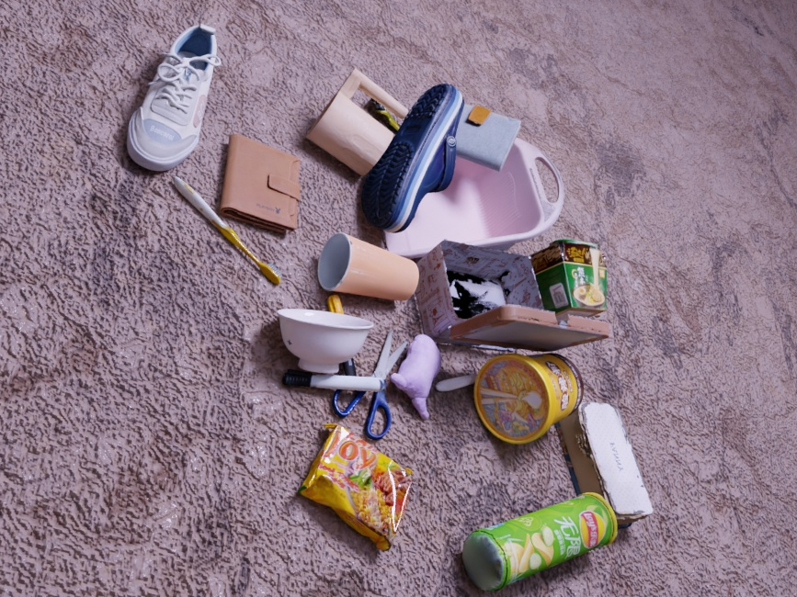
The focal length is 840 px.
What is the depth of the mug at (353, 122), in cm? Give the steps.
Edge pixels: (384, 90), (335, 158)
Actual size across the line of sight ~ 12.5 cm
Apparent size = sqrt((384 - 335)**2 + (158 - 90)**2) = 84 px
Depth = focal length * actual size / apparent size = 840 * 12.5 / 84 = 125.0 cm
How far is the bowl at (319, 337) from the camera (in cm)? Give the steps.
Edge pixels: (276, 314), (373, 325)
Actual size across the line of sight ~ 11.8 cm
Apparent size = sqrt((373 - 276)**2 + (325 - 314)**2) = 98 px
Depth = focal length * actual size / apparent size = 840 * 11.8 / 98 = 101.1 cm
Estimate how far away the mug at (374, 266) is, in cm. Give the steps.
Edge pixels: (318, 259), (419, 274)
Actual size across the line of sight ~ 13.7 cm
Apparent size = sqrt((419 - 318)**2 + (274 - 259)**2) = 102 px
Depth = focal length * actual size / apparent size = 840 * 13.7 / 102 = 112.8 cm
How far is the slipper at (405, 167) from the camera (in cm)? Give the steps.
Edge pixels: (461, 92), (371, 224)
Actual size across the line of sight ~ 23.5 cm
Apparent size = sqrt((461 - 371)**2 + (224 - 92)**2) = 160 px
Depth = focal length * actual size / apparent size = 840 * 23.5 / 160 = 123.4 cm
